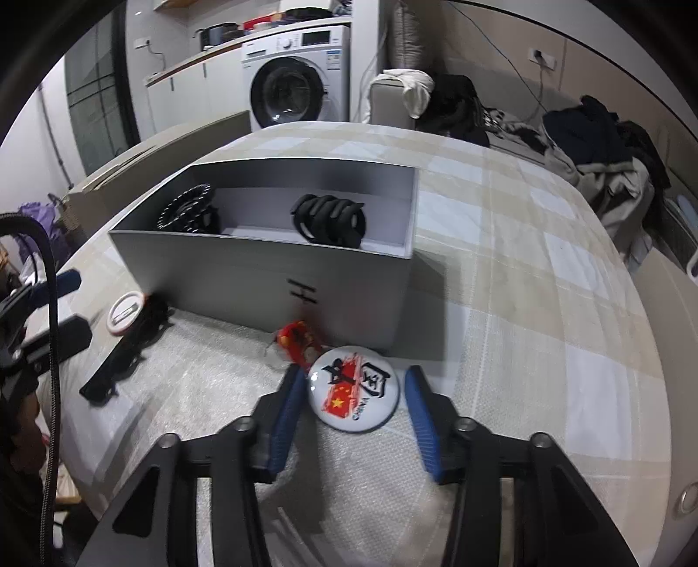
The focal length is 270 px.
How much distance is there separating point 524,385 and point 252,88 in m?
1.610

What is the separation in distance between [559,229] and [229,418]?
0.352 meters

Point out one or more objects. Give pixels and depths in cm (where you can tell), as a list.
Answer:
- red keychain [299,343]: 12.3 cm
- coiled hair tie [330,220]
- grey box [261,279]: 11.0 cm
- checked tablecloth [523,305]: 16.2 cm
- beaded bracelet [188,214]

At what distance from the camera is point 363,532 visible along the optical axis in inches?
3.17

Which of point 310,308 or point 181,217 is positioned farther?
point 181,217

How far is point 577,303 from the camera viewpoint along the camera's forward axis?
0.538 ft

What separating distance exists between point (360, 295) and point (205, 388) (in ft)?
0.315

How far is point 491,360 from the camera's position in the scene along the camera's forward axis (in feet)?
0.442

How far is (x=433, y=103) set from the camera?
856 mm

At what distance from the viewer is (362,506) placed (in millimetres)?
89

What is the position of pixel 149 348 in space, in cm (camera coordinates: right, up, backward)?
(-13.3, -3.0, -13.4)

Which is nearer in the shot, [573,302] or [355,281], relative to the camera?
[355,281]

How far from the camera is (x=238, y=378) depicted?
0.415ft

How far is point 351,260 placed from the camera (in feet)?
0.305

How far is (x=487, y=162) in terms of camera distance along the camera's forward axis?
1.186 ft

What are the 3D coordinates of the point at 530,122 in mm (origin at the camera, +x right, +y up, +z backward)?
(854, 884, -888)

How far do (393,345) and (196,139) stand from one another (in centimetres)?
57.1
